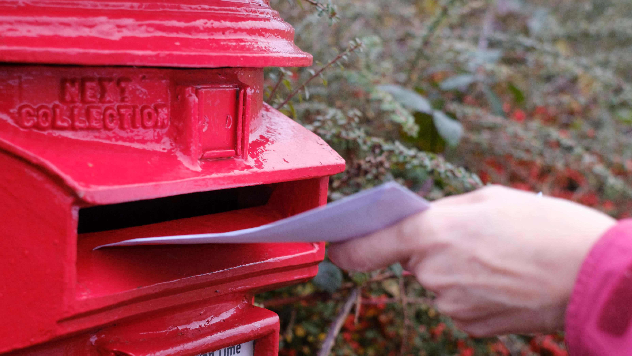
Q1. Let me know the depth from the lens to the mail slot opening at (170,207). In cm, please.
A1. Estimated at 64.9cm.

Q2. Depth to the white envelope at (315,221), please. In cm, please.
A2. Around 52.3cm.

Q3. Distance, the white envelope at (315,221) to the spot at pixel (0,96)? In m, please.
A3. Somewhere around 0.171m.

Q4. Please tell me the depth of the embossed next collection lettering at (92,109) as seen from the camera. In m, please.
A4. Depth: 0.548m.

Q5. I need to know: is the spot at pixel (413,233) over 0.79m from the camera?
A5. nope

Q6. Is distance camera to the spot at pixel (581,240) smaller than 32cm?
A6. nope

